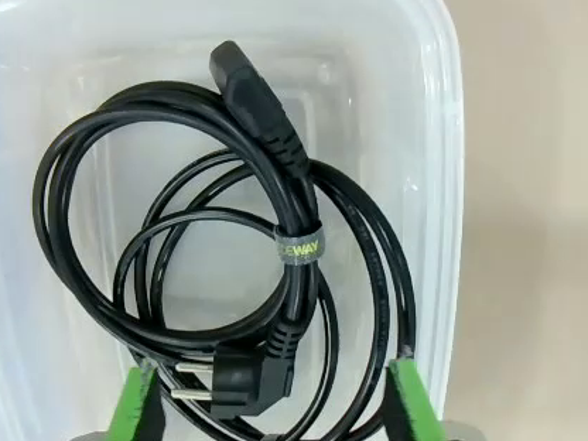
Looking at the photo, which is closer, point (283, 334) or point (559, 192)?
point (283, 334)

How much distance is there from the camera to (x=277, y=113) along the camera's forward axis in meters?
0.19

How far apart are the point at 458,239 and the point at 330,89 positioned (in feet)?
0.40

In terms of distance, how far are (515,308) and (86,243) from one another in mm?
248

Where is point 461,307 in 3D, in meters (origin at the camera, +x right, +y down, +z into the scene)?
(0.096, 0.048, 0.278)

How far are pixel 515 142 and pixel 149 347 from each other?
218 mm

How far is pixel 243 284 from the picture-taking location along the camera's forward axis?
273 mm

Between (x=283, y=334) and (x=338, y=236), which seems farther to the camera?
(x=338, y=236)

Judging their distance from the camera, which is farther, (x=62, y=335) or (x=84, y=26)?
(x=62, y=335)

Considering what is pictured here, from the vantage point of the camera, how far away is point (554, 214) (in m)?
0.26

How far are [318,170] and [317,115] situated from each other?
56 millimetres

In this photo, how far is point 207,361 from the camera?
24.2 centimetres

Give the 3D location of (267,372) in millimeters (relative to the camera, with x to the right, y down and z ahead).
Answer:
(-12, 70, 228)

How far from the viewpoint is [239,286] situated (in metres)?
0.27

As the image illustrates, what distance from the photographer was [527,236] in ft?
0.87

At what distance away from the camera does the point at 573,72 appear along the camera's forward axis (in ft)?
0.79

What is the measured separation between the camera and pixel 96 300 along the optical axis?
9.56 inches

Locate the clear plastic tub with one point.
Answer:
[451, 192]
